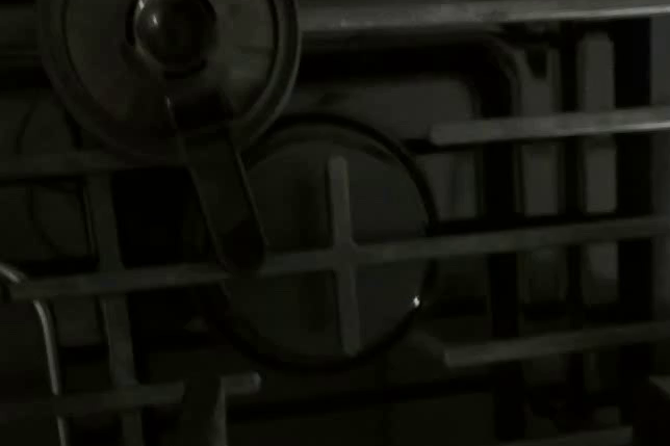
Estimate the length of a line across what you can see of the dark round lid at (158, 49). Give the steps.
Real size ≈ 10.3 cm
Endpoints: (41, 49), (299, 49)
Size in pixels = 299 - 41 = 258 px
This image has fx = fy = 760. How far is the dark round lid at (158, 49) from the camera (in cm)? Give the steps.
Depth = focal length × real size / size in pixels = 760 × 10.3 / 258 = 30.3 cm
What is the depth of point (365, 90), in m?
0.394
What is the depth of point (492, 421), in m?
0.425
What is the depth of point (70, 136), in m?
0.370
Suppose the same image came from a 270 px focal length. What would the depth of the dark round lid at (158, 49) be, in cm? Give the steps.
Depth = focal length × real size / size in pixels = 270 × 10.3 / 258 = 10.8 cm
